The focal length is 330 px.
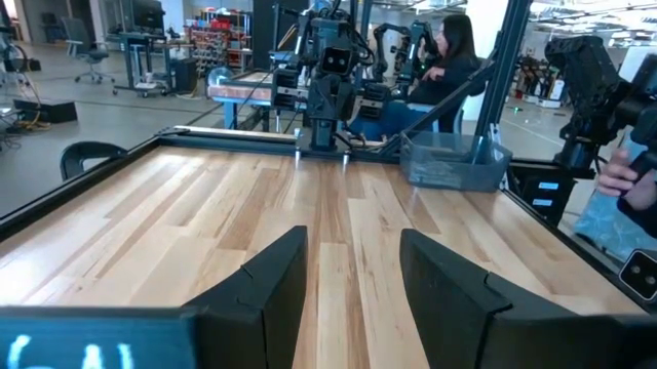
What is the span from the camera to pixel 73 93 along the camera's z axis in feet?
13.989

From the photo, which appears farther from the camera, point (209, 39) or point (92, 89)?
point (92, 89)

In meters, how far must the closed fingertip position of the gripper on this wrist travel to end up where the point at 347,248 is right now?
0.327

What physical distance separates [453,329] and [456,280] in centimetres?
1.1

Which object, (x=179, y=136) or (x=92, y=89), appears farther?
(x=92, y=89)

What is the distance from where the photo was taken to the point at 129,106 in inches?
160.25

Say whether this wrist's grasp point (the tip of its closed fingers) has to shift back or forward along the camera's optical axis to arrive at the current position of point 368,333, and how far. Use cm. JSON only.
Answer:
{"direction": "forward", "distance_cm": 19.6}

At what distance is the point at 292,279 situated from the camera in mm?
75

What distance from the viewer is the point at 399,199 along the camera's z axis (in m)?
0.587

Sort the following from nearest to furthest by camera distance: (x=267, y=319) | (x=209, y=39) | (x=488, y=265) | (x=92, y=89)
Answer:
(x=267, y=319), (x=488, y=265), (x=209, y=39), (x=92, y=89)

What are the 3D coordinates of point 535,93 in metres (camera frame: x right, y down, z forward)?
(2.419, -1.118, 3.899)

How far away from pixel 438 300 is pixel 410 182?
0.600 metres

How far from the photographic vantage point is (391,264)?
0.406 meters

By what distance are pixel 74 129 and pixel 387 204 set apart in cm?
375.6

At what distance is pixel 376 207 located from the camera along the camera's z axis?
1.797 feet

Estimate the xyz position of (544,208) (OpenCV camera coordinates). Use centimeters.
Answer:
(53.1, 5.1, 81.9)

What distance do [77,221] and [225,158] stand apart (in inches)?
12.26

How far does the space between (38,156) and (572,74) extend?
3.436 metres

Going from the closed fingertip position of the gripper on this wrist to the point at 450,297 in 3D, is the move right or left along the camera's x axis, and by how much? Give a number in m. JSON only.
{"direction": "right", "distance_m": 0.017}

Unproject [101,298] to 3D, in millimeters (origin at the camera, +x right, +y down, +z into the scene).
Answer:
(-221, 107, 317)

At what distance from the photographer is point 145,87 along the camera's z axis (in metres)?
4.188

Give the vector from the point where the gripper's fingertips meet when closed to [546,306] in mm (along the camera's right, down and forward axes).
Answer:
(30, 3, -48)

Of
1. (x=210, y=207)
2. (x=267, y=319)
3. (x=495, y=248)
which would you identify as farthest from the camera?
(x=210, y=207)

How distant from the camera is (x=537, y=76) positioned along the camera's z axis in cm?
383.1

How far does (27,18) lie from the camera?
4.010 meters

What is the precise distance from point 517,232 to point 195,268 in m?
0.461

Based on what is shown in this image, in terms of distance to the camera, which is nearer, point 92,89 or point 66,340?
point 66,340
